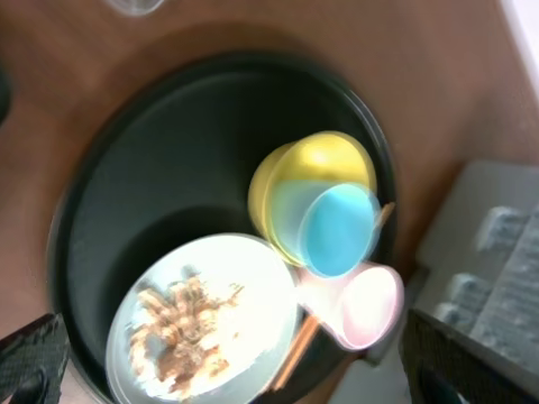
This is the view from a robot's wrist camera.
Is the part of the shallow black tray at (x=157, y=192) lost if only the left half of the frame is kept?
no

Which edge of the blue cup, left or right as the camera sees it, should a person grab to hold it at the end nearest the gripper?
left

